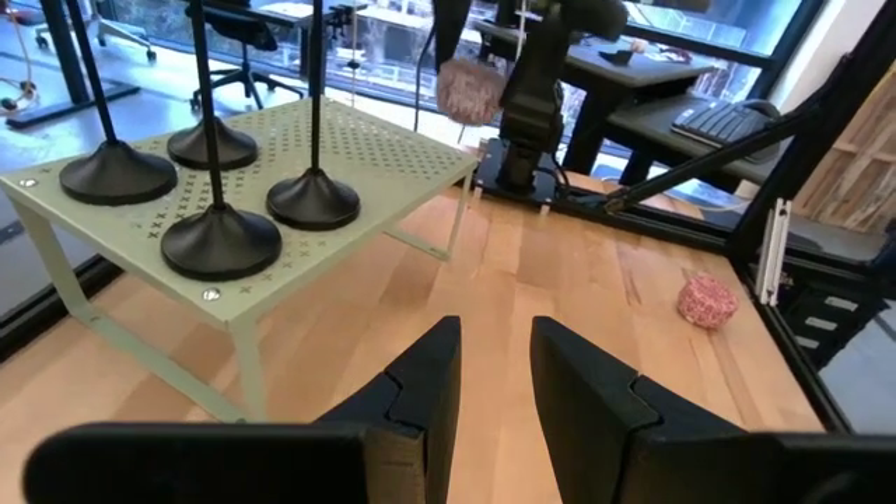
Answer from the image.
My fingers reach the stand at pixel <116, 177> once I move 239 mm to the left, 2 mm up and 207 mm forward.
